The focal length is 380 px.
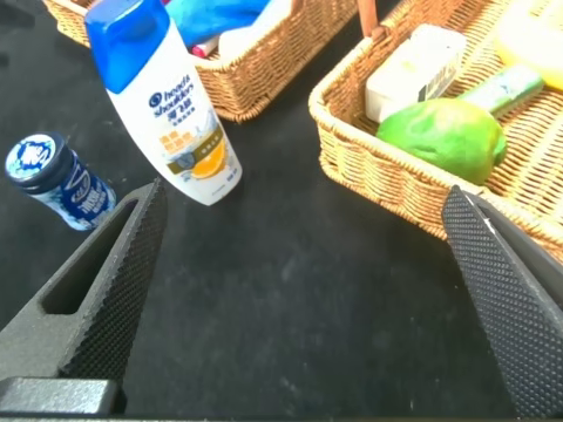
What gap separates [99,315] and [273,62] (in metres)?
0.318

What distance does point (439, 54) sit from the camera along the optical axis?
0.295 meters

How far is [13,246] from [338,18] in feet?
1.278

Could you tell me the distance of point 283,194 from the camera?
316mm

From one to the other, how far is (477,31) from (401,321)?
0.942 feet

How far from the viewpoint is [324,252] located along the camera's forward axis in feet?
0.926

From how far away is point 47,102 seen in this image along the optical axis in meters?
0.452

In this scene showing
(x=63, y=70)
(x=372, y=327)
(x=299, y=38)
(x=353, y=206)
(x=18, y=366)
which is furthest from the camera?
(x=63, y=70)

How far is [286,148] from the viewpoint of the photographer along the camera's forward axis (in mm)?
339

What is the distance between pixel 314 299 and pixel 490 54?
0.889 ft

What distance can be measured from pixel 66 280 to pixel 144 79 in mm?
169

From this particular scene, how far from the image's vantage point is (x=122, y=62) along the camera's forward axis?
0.700 ft

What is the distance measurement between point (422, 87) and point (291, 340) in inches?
8.16

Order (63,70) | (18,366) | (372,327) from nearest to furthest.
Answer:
1. (18,366)
2. (372,327)
3. (63,70)

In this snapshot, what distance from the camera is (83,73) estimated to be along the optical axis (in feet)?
1.533

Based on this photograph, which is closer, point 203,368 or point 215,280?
point 203,368

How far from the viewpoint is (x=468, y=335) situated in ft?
0.767

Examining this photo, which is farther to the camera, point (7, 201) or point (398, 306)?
point (7, 201)

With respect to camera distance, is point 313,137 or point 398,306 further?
point 313,137

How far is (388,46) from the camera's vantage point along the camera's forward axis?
30.7cm

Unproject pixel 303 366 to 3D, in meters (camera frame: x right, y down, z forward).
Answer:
(0.014, 0.101, 0.246)

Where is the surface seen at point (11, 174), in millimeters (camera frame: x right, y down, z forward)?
(-203, -28, 281)

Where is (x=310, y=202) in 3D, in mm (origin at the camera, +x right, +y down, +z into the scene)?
(23, -7, 307)
